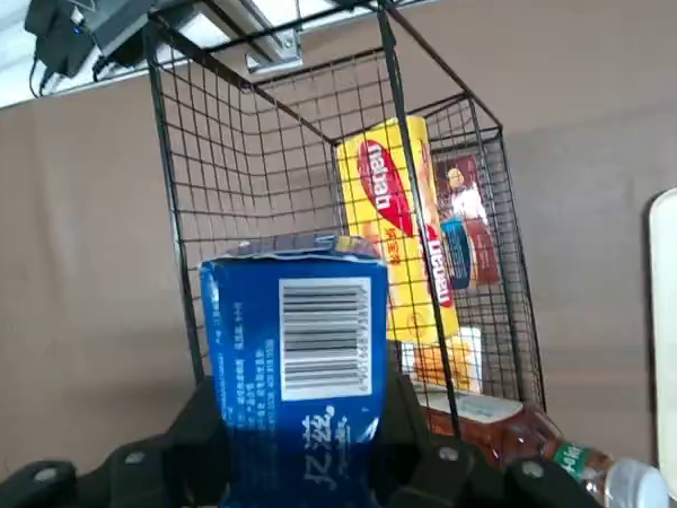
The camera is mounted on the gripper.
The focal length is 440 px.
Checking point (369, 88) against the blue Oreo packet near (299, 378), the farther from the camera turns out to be point (369, 88).
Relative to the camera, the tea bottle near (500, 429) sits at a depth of 0.303m.
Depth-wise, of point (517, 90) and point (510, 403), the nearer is point (510, 403).
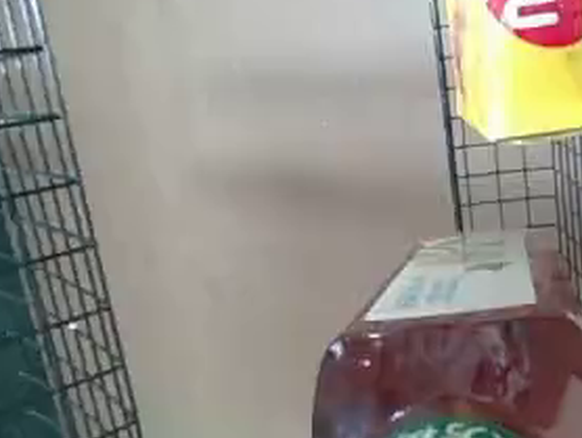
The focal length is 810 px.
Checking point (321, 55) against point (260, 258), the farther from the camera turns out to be point (260, 258).
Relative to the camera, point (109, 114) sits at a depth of 1.058m.
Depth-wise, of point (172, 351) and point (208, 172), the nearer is point (208, 172).
